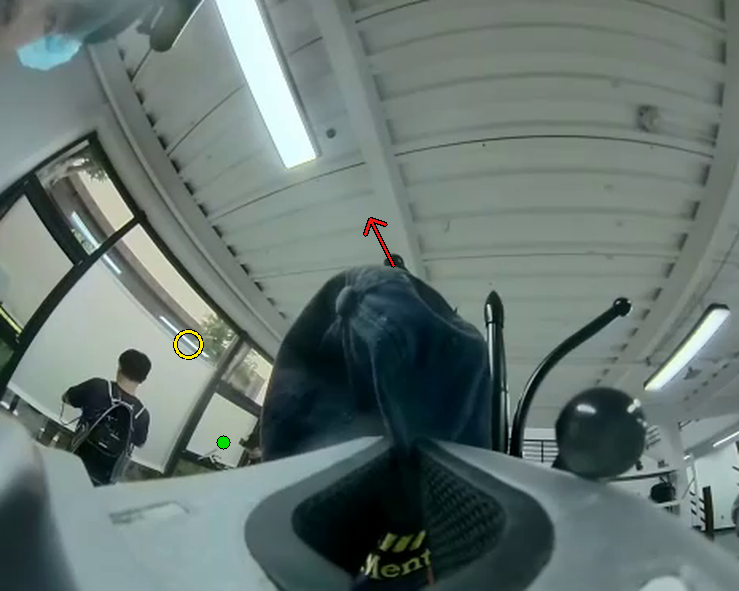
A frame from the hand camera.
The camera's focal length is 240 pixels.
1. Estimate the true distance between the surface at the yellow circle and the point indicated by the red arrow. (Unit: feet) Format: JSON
{"value_ft": 7.6}
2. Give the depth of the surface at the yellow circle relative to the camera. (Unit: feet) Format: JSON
{"value_ft": 7.7}
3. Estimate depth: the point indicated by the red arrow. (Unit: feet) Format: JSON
{"value_ft": 5.2}
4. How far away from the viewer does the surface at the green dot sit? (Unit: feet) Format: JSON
{"value_ft": 7.8}
